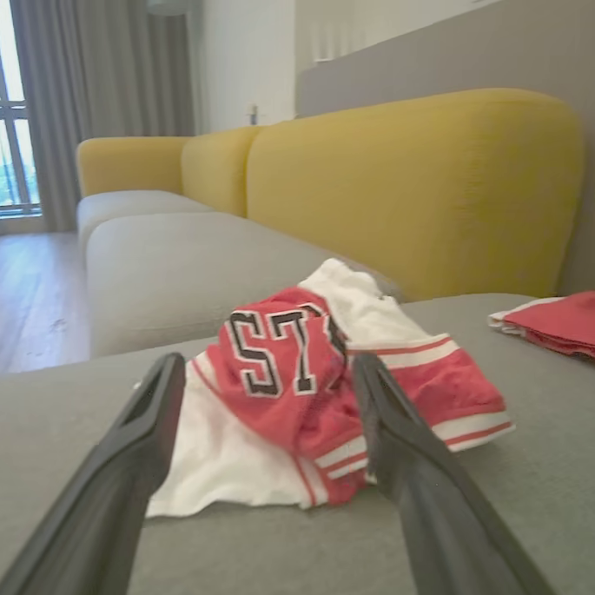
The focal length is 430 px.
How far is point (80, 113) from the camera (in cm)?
317.1
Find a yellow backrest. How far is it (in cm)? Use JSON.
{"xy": [426, 185], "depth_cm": 78.2}
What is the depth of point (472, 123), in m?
0.704
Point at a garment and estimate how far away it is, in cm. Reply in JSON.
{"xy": [271, 444], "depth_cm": 26.6}
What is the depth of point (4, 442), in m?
0.295
